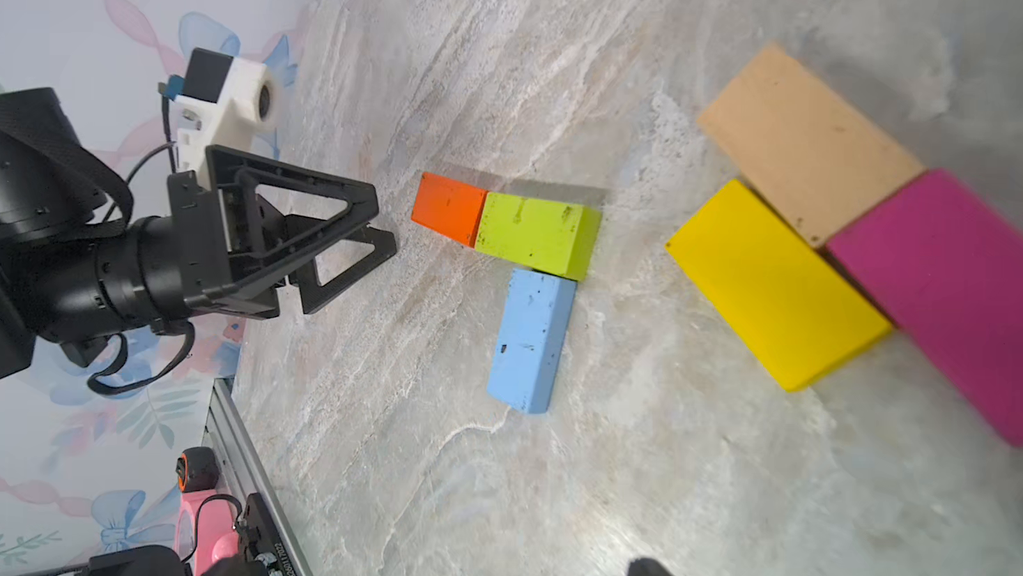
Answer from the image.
I need the length of the plain wood block seen at column 807, row 142. A rough figure will do. Don't use digits.
Six centimetres.
closer to camera: the plain wood block seen at column 807, row 142 or the magenta block seen at column 990, row 313?
The magenta block.
how far is it the yellow block seen at column 773, row 282 to the magenta block seen at column 990, row 313
A rough figure will do. Don't use digits.
Five centimetres.
